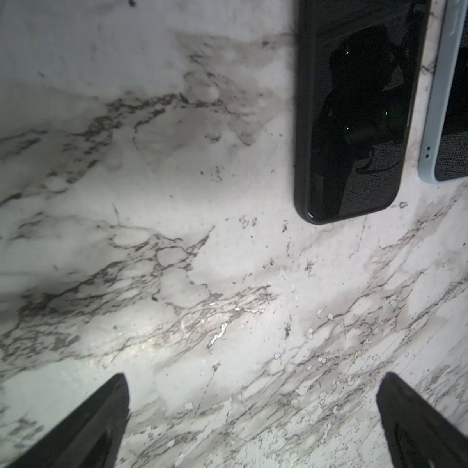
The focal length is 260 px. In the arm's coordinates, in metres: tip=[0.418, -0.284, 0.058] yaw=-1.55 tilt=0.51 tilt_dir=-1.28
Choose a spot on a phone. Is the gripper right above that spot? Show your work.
Phone: pixel (359, 38)
Where the gripper would land: (202, 316)
Gap right in the image ~ 0.077 m
Gap up in the image ~ 0.120 m
Image right, in the arm's axes = (cos(yaw), sin(yaw)) = (cos(-1.55), sin(-1.55)) = (0.021, -1.000)
Image up, in the arm's axes = (-sin(yaw), cos(yaw)) = (1.000, 0.021)
Move = gap right * image right + gap up * image up = 0.077 * (0.021, -1.000) + 0.120 * (1.000, 0.021) = (0.122, -0.074) m
New position = tip + move = (0.418, -0.284) + (0.122, -0.074) = (0.540, -0.358) m
Length of the move = sqrt(0.122**2 + (-0.074)**2) = 0.143 m
Lined up (within 0.02 m)? 0.143 >= 0.02, so no
